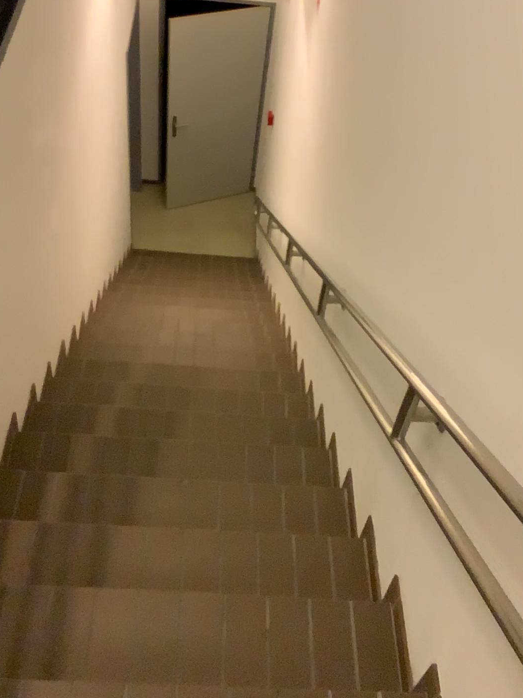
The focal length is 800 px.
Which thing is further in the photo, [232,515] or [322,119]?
[322,119]

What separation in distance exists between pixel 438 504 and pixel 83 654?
0.87m

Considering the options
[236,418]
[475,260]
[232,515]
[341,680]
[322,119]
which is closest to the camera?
[475,260]

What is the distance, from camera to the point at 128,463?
279cm

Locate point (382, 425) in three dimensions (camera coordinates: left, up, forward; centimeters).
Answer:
(-33, -21, 222)

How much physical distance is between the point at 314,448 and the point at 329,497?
0.38m

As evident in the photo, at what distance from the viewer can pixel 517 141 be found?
1.43m

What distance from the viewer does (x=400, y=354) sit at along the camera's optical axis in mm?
2151

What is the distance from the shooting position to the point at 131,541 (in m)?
2.31

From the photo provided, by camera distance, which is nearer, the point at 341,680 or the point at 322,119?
the point at 341,680

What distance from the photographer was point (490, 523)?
4.72 feet

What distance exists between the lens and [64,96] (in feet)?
11.2

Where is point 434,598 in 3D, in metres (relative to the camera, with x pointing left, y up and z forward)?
(-0.37, -0.53, 1.75)

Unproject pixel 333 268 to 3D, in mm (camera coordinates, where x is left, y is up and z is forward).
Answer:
(-291, 324, 3227)

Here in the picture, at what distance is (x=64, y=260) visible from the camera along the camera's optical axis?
375 centimetres

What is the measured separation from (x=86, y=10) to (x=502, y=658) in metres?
3.73

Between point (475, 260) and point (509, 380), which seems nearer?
point (509, 380)

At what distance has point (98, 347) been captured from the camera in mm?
4069

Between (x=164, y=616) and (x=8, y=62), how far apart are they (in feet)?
5.59

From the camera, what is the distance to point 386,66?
8.21 ft

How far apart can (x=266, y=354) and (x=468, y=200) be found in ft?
8.53

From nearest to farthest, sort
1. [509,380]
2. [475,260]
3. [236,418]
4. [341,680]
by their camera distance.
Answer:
[509,380], [475,260], [341,680], [236,418]

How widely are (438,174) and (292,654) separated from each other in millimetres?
1192
